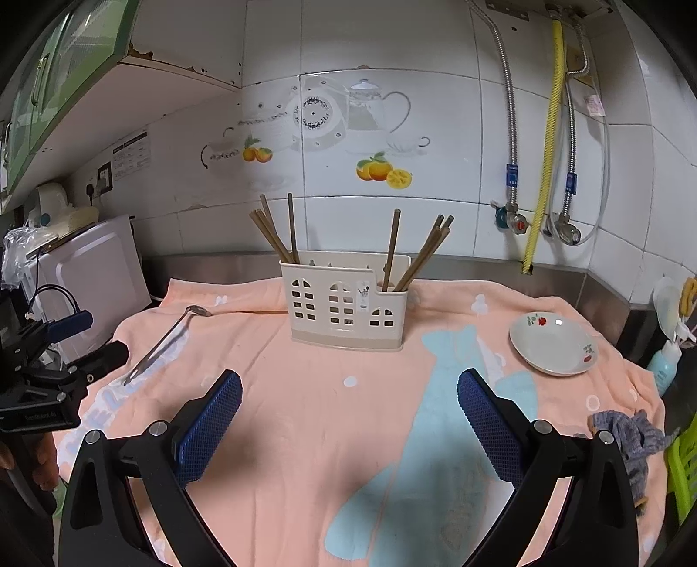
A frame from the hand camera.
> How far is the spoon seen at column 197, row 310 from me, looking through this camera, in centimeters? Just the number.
48.7
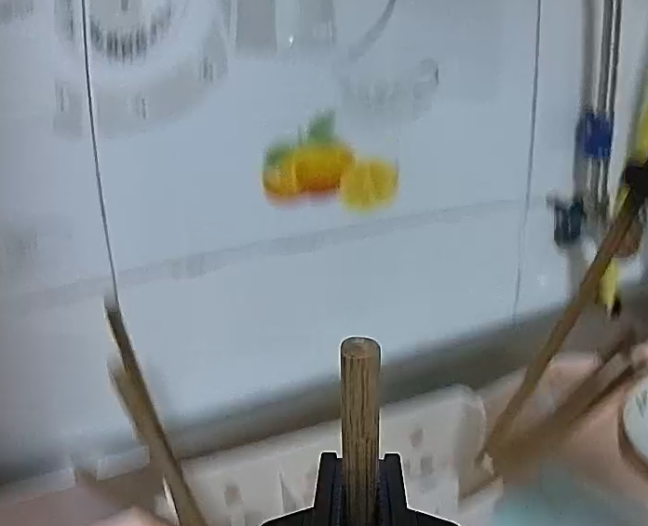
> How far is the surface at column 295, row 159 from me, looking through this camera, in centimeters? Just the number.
35.9
